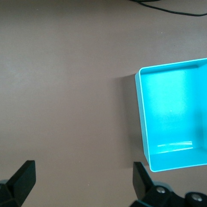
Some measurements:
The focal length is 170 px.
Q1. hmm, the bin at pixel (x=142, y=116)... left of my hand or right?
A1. Right

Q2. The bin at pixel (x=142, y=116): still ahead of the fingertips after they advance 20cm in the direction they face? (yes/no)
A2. Yes

